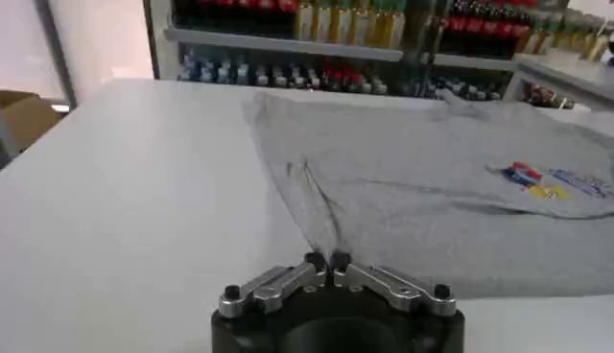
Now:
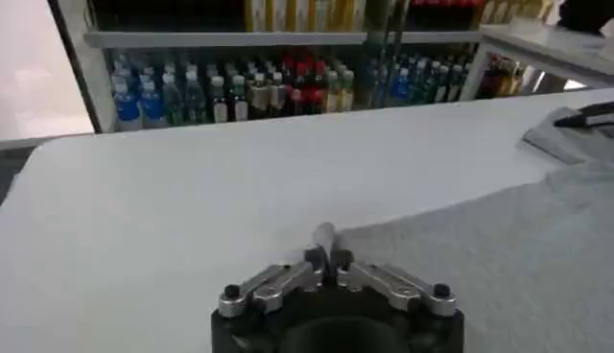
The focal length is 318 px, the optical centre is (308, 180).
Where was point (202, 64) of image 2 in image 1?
[253, 64]
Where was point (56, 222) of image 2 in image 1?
[106, 108]
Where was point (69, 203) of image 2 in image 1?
[116, 102]
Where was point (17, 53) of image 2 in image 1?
[119, 46]
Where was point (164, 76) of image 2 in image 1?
[220, 69]
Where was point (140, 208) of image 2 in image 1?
[155, 110]
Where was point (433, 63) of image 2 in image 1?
[470, 88]
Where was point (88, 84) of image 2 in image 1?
[160, 69]
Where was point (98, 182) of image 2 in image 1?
[136, 96]
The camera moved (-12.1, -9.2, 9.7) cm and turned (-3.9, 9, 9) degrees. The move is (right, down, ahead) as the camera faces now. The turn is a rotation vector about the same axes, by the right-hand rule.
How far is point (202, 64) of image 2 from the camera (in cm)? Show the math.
In image 1: (253, 64)
Lens distortion: small
With the camera's turn undone = (253, 64) rotated by (3.9, -9, -9) degrees = (177, 48)
Parallax in x = 177 - 202 = -25 px
Pixels from centre = 177 - 308 = -131 px
Depth = (focal length * move right - pixels from centre * move ahead) / parallax = (318 * (-12.1) - (-131) * 9.7) / (-25) = (-3847.8 - (-1270.7)) / (-25) = -2577.1 / (-25) = 103.1 cm
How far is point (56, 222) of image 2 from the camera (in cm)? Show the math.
In image 1: (106, 108)
Lens distortion: small
With the camera's turn undone = (106, 108) rotated by (3.9, -9, -9) degrees = (11, 116)
Parallax in y = 116 - 222 = -106 px
Pixels from centre = 116 - 180 = -64 px
Depth = (focal length * move down - pixels from centre * move ahead) / parallax = (318 * (-9.2) - (-64) * 9.7) / (-106) = (-2925.6 - (-620.8)) / (-106) = -2304.8 / (-106) = 21.7 cm
